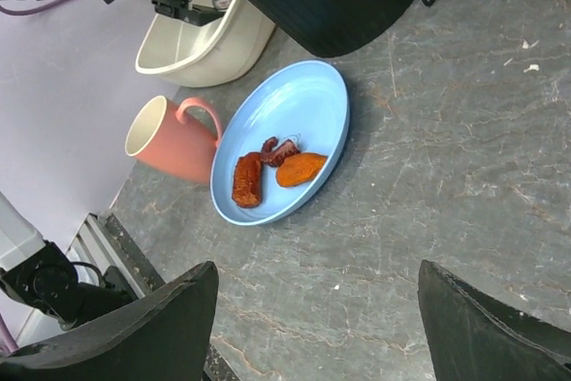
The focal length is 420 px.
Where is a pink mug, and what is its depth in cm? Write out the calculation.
Location: (173, 142)
Edge pixels: (133, 122), (216, 145)
Size in the image = √((216 − 133)² + (145 − 122)²) = 86 px
Real size ≈ 10.7 cm
Distance from the camera = focal length × real size / size in the image = 420 × 10.7 / 86 = 52.3 cm
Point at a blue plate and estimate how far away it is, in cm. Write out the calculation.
Location: (296, 108)
Edge pixels: (231, 221), (333, 68)
Size in the image = √((333 − 231)² + (221 − 68)²) = 184 px
Real size ≈ 19.5 cm
Distance from the camera = focal length × real size / size in the image = 420 × 19.5 / 184 = 44.5 cm
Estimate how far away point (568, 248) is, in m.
0.258
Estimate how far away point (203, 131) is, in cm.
51.4
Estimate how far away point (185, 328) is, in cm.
11.3
